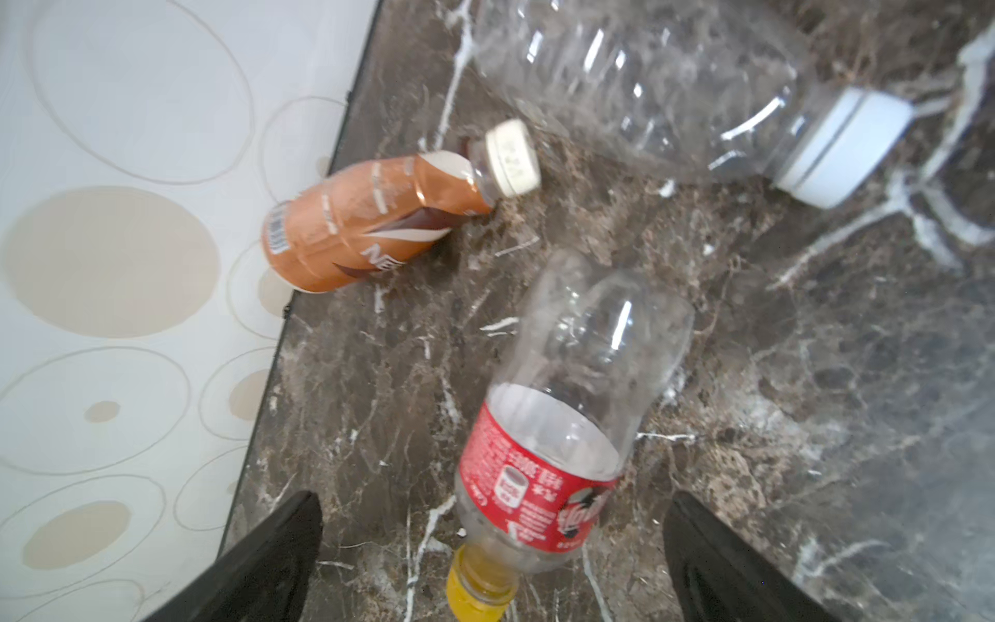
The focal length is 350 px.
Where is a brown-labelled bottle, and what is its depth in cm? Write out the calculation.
Position in the image: (366, 226)
Opposite edges: (266, 257), (535, 154)
Span in the image = sqrt((535 - 266)^2 + (257 - 154)^2) = 288 px
Actual span ≈ 16.2 cm
Distance = focal length * actual span / span in the image = 350 * 16.2 / 288 = 19.7 cm
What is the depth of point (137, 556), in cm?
33.2
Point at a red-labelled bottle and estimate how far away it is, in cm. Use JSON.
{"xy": [560, 430], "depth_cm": 12.4}
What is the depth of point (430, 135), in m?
0.230
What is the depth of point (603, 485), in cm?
12.8
